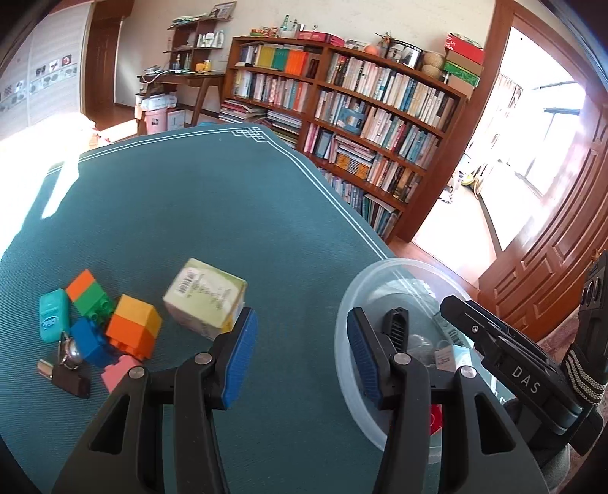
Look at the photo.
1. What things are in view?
Colorful blocks, a small box, a padlock, a clear plastic container, books, shelves, a wooden door
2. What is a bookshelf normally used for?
It is used for storing and displaying books.
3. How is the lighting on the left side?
Bright light overexposes part of the table's left edge and the floor beyond it.
4. Which is closest to the camera between point column 455, row 103 and the tall bookshelf near column 361, row 125?
point column 455, row 103
